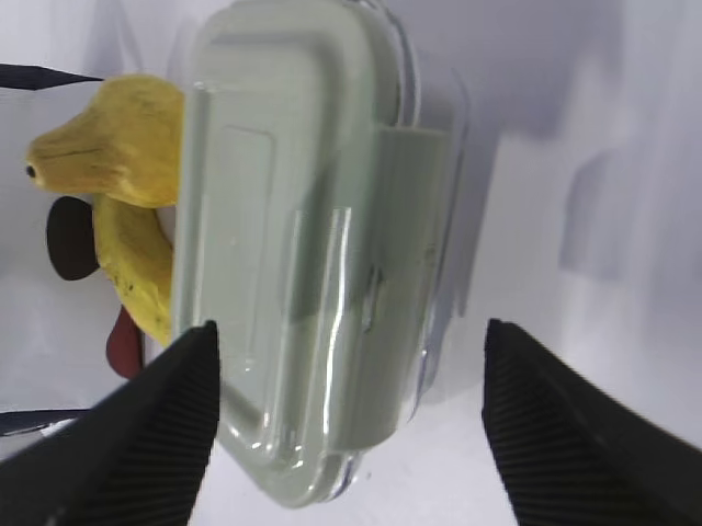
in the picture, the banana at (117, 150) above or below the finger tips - Above
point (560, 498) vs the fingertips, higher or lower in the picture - Lower
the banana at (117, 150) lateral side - Left
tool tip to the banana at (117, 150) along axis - 0.16m
